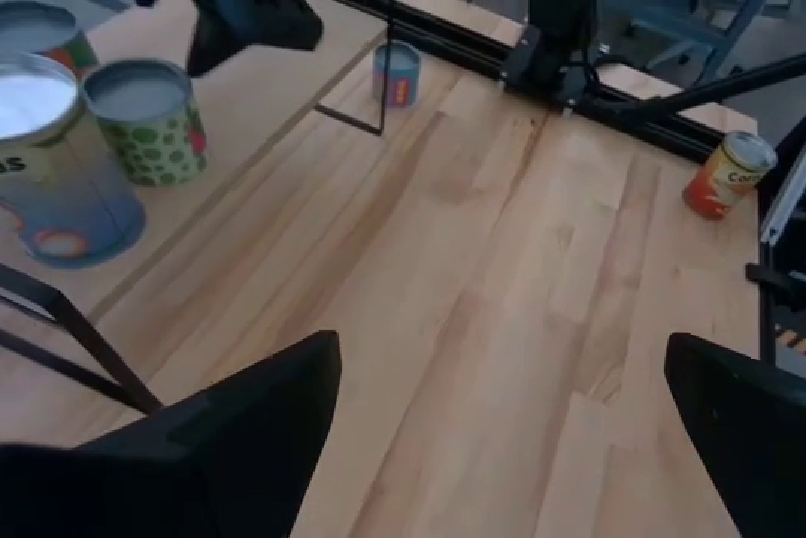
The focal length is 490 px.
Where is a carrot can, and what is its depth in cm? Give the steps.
Position in the image: (741, 162)
Edge pixels: (709, 157), (746, 192)
Size in pixels = √((746 − 709)² + (192 − 157)²) = 51 px
Actual size ≈ 6.4 cm
Depth = focal length × actual size / size in pixels = 490 × 6.4 / 51 = 61.5 cm
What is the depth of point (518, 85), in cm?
72.0
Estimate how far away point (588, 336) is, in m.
0.516
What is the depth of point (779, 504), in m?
0.075
